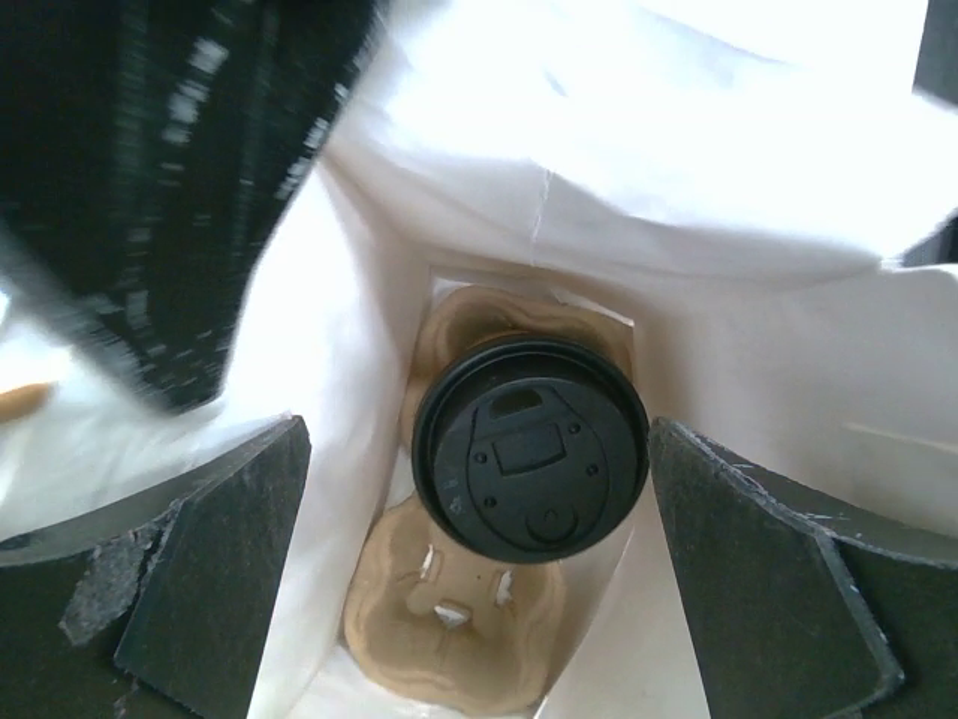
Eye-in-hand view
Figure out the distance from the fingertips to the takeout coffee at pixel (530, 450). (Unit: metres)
0.063 metres
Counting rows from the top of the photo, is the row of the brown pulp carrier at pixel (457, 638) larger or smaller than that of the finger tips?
larger
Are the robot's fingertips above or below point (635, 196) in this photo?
below
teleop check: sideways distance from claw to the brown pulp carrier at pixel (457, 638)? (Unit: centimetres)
left 1.3 centimetres
